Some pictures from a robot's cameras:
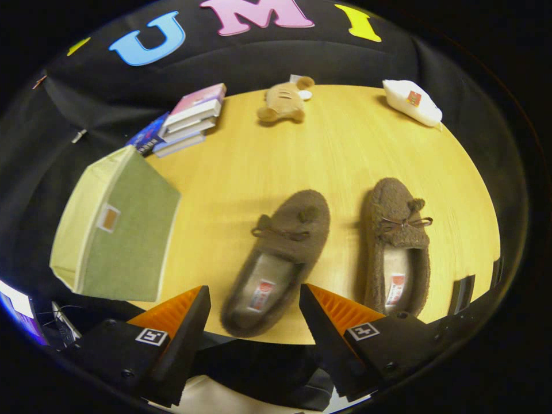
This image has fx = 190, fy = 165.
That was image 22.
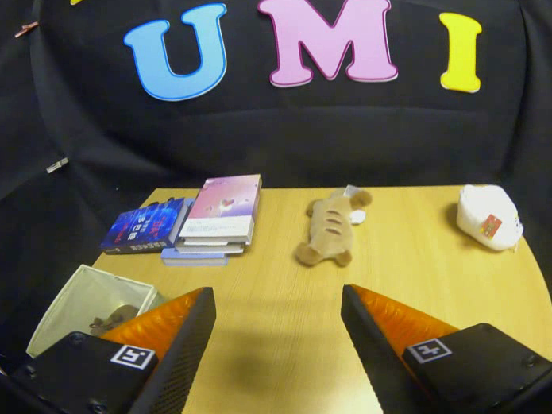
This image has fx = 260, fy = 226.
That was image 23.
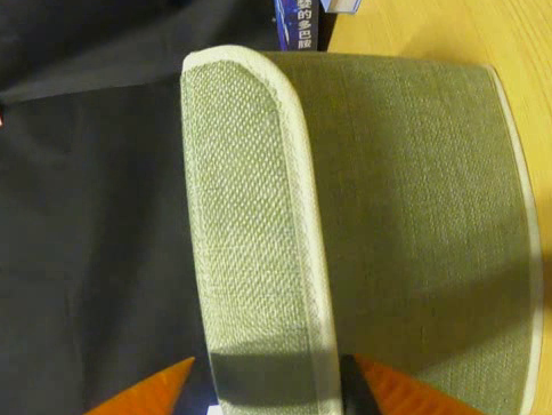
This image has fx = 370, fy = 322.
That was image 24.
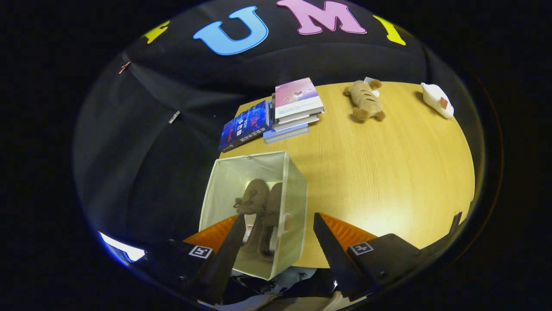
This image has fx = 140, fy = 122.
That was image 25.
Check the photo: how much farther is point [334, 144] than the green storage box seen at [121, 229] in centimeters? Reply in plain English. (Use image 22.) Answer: Along the viewing axis, point [334, 144] lies beyond the green storage box seen at [121, 229] by 15.3 centimetres.
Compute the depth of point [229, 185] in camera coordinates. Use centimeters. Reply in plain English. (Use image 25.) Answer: The range from the camera to point [229, 185] is 36.5 centimetres.
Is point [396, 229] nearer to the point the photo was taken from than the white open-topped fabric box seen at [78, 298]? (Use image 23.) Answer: No
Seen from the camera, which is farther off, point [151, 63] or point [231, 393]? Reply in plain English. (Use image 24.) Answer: Of point [151, 63] and point [231, 393], the one with the larger depth is point [151, 63].
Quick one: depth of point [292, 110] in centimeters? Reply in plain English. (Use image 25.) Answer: The depth of point [292, 110] is 42.5 centimetres.
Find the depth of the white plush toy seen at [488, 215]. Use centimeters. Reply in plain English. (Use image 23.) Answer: The depth of the white plush toy seen at [488, 215] is 41.7 centimetres.
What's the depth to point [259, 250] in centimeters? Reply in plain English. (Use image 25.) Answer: Point [259, 250] appears at a camera distance of 29.4 centimetres.
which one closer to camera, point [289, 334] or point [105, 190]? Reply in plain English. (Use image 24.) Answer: Checking point [289, 334] against point [105, 190], the one with less depth is point [289, 334].
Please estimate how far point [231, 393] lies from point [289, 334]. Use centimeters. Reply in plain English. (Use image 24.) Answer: The estimated distance from point [289, 334] to point [231, 393] is 4.0 centimetres.
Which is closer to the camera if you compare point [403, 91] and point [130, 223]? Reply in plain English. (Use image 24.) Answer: Between point [403, 91] and point [130, 223], the one closer to the camera is point [403, 91].
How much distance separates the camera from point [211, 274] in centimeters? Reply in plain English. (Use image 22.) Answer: Looking through the camera, point [211, 274] is about 28.5 centimetres away.
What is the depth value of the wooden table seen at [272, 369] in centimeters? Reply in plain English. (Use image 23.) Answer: The camera is separated from the wooden table seen at [272, 369] by 36.1 centimetres.
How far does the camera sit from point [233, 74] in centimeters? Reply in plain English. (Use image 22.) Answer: The camera sees point [233, 74] at a depth of 55.1 centimetres.
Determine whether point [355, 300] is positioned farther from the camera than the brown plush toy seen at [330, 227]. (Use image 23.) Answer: No
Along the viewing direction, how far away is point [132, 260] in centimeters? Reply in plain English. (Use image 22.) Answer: The camera is separated from point [132, 260] by 23.2 centimetres.
